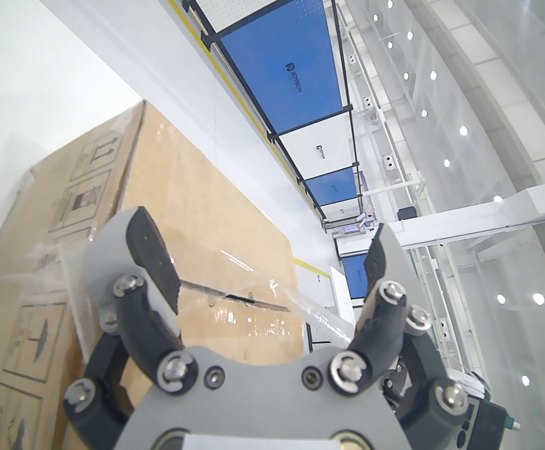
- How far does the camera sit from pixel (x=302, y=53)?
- Around 2.14 m.
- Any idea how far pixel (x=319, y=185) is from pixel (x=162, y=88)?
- Around 3.53 m.
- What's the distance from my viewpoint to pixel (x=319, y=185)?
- Around 4.48 m.
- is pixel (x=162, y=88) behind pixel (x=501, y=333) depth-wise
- Nope.
